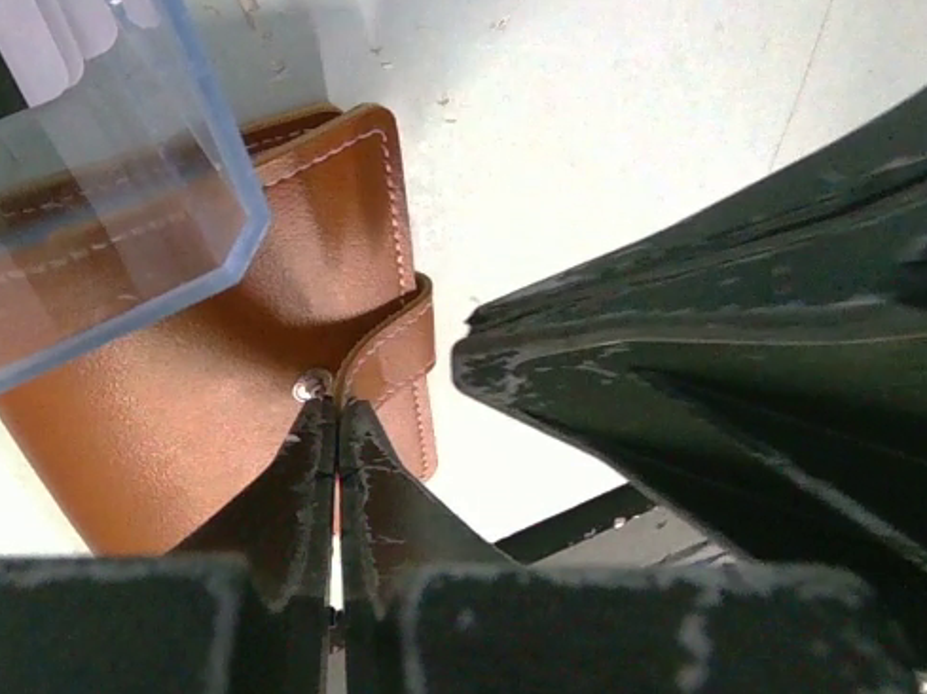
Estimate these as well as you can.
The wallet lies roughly 0.034 meters from the fingertips.
